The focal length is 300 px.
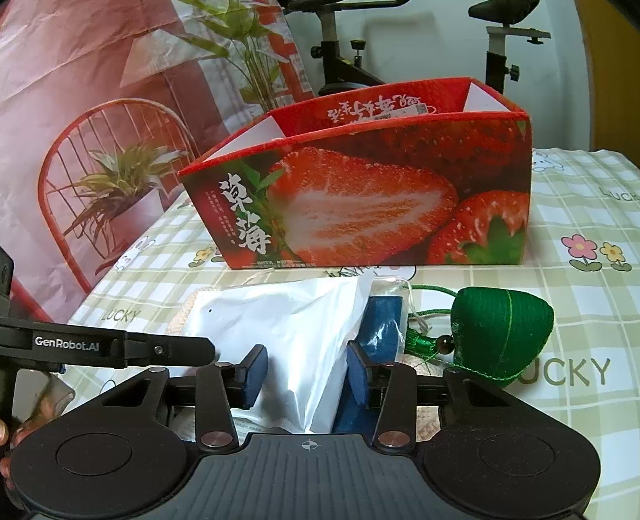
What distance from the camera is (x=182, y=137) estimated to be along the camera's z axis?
651mm

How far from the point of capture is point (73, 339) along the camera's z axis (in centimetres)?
9.8

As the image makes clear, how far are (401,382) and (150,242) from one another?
0.542 m

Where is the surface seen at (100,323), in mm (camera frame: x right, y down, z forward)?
(-316, 86, 343)

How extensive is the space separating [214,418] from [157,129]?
0.729 m

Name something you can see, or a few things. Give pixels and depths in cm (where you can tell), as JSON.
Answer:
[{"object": "exercise bike", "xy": [498, 34]}, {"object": "green cloth dumpling", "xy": [501, 333], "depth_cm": 12.0}, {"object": "open red strawberry box", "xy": [360, 208], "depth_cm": 23.5}]

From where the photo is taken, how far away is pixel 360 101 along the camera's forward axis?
0.376 metres

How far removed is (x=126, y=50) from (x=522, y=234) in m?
0.808

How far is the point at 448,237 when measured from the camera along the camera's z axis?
226mm

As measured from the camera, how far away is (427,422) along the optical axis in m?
0.125

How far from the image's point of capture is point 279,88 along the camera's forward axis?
848 mm

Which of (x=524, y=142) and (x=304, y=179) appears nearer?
(x=524, y=142)

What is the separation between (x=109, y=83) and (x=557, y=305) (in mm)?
824

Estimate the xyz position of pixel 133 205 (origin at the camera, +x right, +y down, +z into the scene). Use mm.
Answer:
(-422, -132, 586)

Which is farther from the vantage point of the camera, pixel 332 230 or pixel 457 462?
pixel 332 230

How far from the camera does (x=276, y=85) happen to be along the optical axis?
83.8 centimetres

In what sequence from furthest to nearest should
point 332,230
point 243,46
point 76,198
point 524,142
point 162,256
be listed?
1. point 243,46
2. point 76,198
3. point 162,256
4. point 332,230
5. point 524,142

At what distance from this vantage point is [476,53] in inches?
32.88
